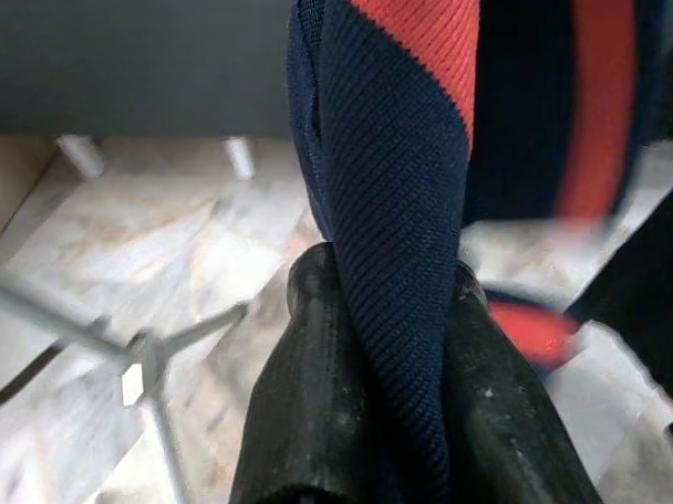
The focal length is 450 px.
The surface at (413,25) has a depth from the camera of two inches.
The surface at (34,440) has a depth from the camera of thirty-one inches.
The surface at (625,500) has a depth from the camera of twenty-six inches.
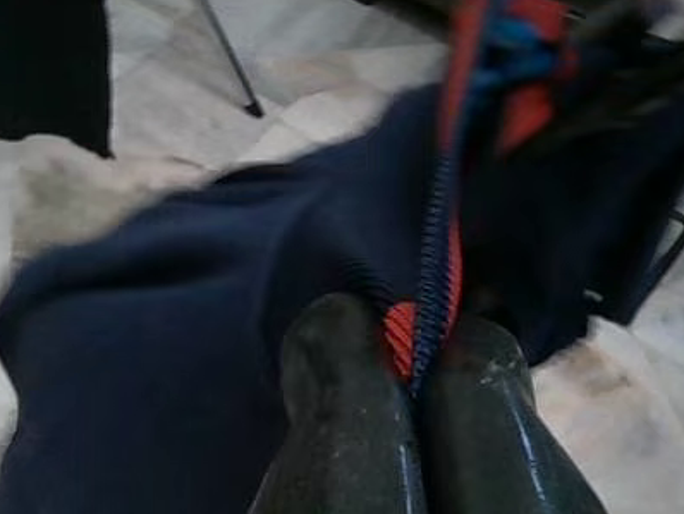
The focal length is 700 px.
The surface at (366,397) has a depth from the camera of three inches.
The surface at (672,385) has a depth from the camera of forty-three inches.
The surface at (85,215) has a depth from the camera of forty-four inches.
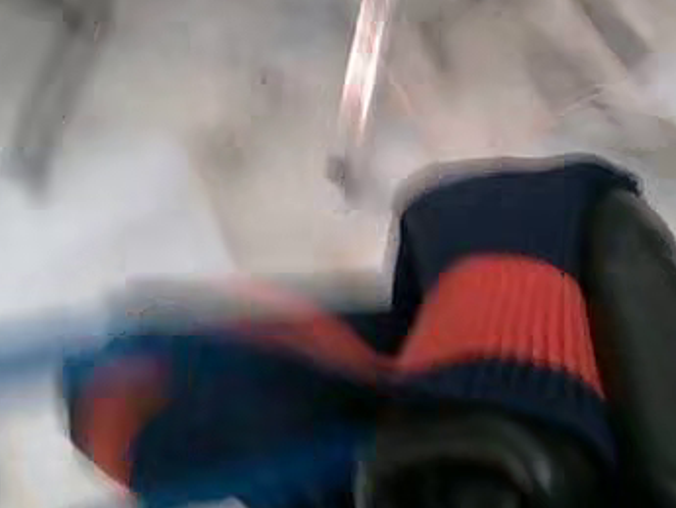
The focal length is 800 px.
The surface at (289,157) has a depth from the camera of forty-three inches.
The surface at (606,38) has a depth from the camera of forty-six inches.
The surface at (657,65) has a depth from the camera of forty-five inches.
